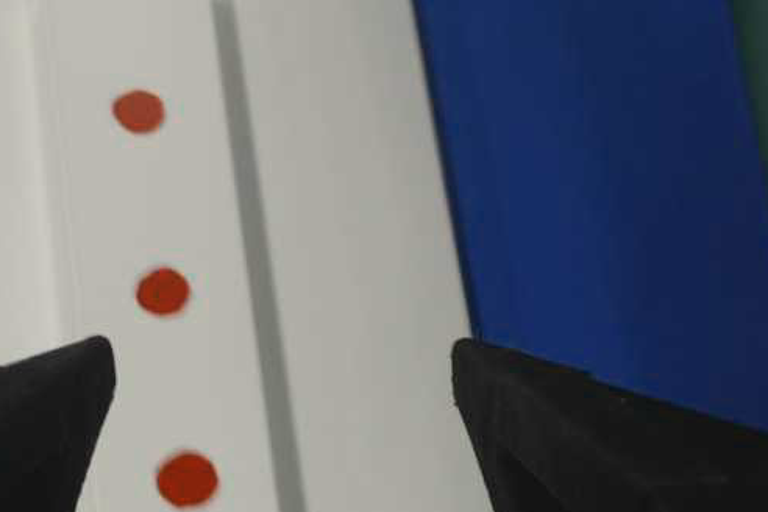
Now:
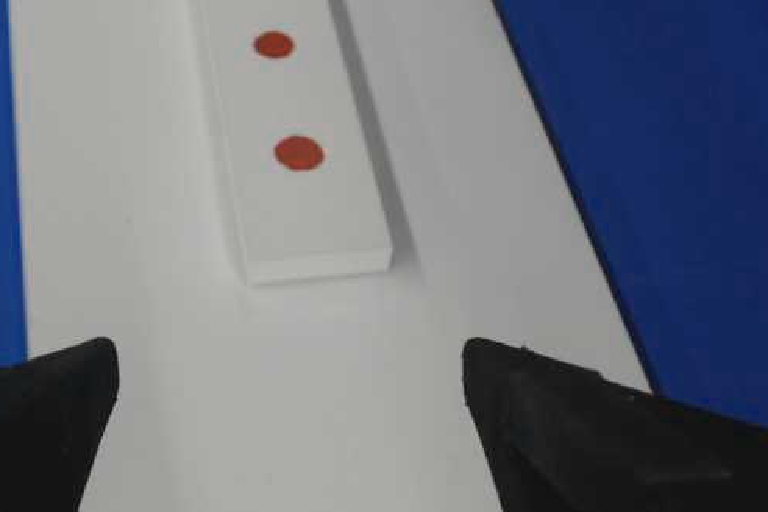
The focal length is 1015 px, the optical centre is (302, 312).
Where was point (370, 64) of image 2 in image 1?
[282, 288]
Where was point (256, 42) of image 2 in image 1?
[140, 285]
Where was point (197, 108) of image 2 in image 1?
hidden
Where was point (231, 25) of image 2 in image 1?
[107, 251]
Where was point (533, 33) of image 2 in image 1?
[481, 235]
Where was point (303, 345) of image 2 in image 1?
out of view
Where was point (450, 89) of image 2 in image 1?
[376, 333]
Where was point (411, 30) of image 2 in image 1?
[336, 229]
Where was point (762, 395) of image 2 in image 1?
out of view
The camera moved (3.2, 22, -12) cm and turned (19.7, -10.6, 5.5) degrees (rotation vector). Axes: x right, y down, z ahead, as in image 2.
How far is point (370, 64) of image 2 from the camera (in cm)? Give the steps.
Match in image 1: (282, 288)
Lens distortion: small
Without the rotation = (282, 288) rotated by (-19.7, 10.6, -5.5) degrees = (492, 644)
Parallax in y = 644 − 64 = 580 px
Pixels from centre = 644 − 312 = 332 px
Depth = (focal length × move down − pixels from centre × move ahead) / parallax = (1015 × 22 − 332 × (-12)) / 580 = (22330 − (-3984)) / 580 = 26314 / 580 = 45.4 cm
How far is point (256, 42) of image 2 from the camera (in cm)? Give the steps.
Match in image 1: (140, 285)
Lens distortion: small
Without the rotation = (140, 285) rotated by (-19.7, 10.6, -5.5) degrees = (343, 651)
Parallax in y = 651 − 42 = 609 px
Pixels from centre = 651 − 312 = 339 px
Depth = (focal length × move down − pixels from centre × move ahead) / parallax = (1015 × 22 − 339 × (-12)) / 609 = (22330 − (-4068)) / 609 = 26398 / 609 = 43.3 cm
